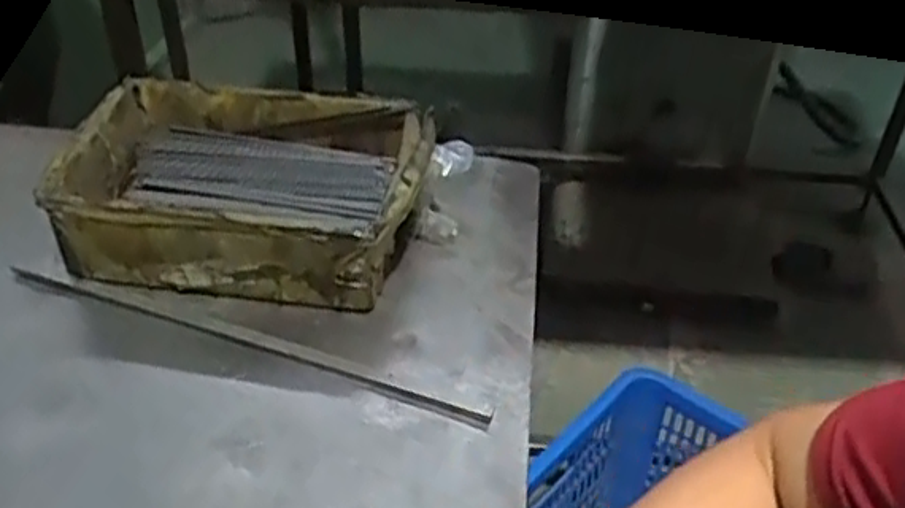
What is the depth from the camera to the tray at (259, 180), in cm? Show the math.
Edge pixels: (43, 175), (428, 209)
Physical size across the line of sight ≈ 28.7 cm
Apparent size = √((428 − 43)² + (209 − 175)²) = 386 px
Focal length ≈ 890 px
Distance from the camera = focal length × physical size ÷ apparent size = 890 × 28.7 ÷ 386 = 66.2 cm
